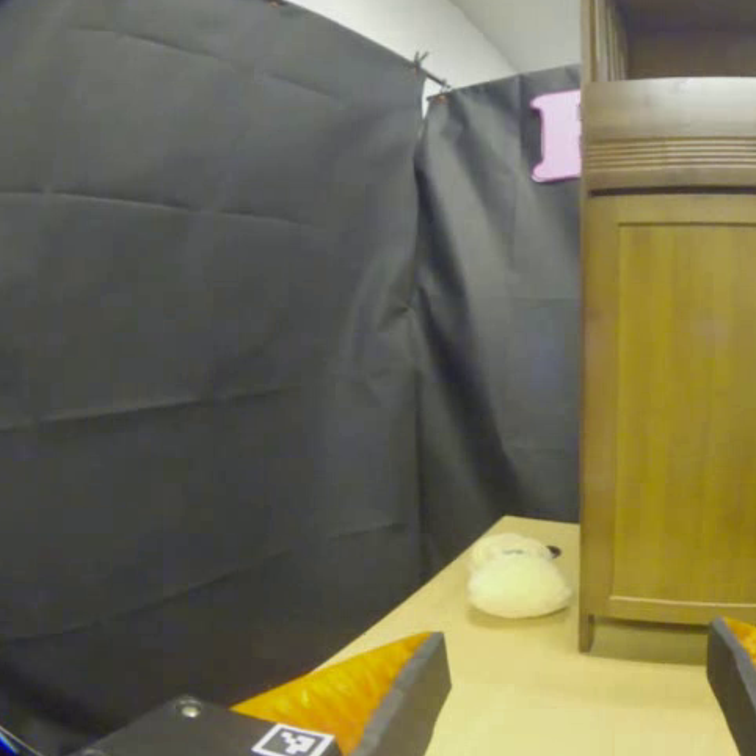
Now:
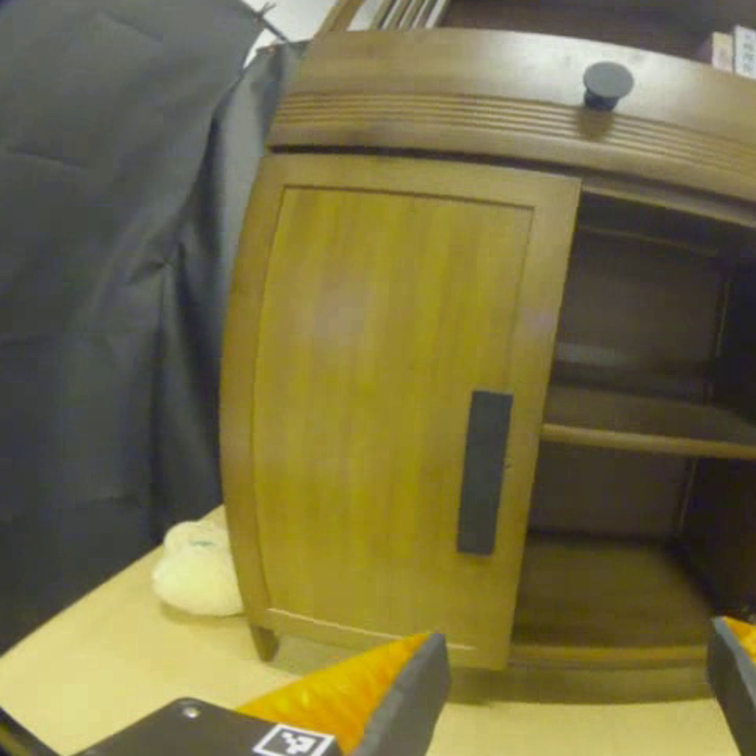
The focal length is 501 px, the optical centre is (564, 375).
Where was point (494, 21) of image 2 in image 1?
[685, 54]
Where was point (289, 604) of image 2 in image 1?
[634, 590]
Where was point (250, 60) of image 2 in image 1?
[426, 109]
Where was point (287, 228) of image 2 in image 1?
[631, 261]
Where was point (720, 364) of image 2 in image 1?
out of view
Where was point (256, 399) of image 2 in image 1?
[619, 408]
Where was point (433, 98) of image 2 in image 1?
[725, 142]
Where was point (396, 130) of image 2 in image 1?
[705, 173]
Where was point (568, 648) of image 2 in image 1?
out of view
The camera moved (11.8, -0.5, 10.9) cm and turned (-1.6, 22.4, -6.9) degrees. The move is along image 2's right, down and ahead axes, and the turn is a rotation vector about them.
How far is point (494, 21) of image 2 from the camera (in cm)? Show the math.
Match in image 1: (685, 54)
Lens distortion: too large to triangulate
Depth by eye ~ 58.5 cm
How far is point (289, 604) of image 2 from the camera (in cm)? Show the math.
Match in image 1: (634, 590)
Lens distortion: too large to triangulate
Depth by eye ~ 40.8 cm
